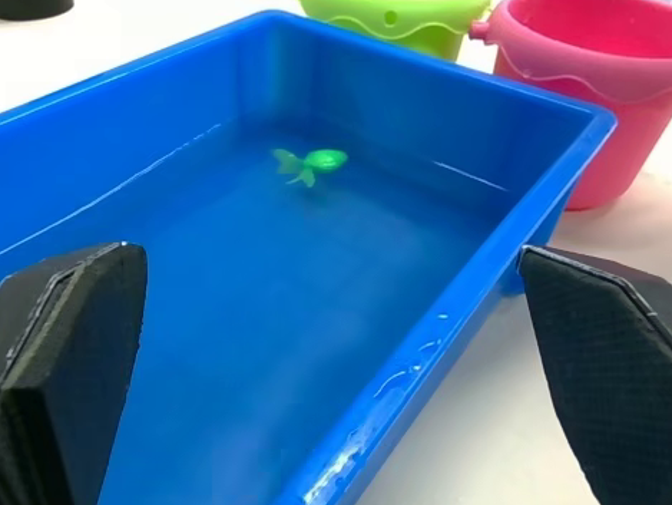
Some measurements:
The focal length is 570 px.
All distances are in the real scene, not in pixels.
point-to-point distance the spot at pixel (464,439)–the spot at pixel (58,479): 16.7 centimeters.
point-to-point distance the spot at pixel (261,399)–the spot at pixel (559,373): 13.0 centimeters.
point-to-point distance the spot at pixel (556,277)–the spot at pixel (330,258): 17.8 centimeters.
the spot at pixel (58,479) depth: 6.0 centimeters.
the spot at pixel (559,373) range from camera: 9.0 centimeters.
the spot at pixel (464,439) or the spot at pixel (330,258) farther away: The spot at pixel (330,258).
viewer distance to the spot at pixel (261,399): 19.9 centimeters.
